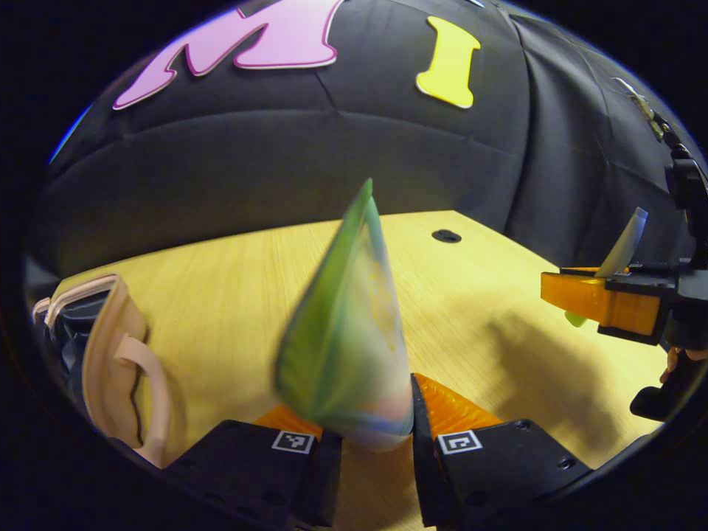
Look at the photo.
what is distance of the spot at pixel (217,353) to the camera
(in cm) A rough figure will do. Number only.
17
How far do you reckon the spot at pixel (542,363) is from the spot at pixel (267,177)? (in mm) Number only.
421
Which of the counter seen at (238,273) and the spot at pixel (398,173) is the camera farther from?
spot at pixel (398,173)
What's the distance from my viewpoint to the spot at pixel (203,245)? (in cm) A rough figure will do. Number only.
33
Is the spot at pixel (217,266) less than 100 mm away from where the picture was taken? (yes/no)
No
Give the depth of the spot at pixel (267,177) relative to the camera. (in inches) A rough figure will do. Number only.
12
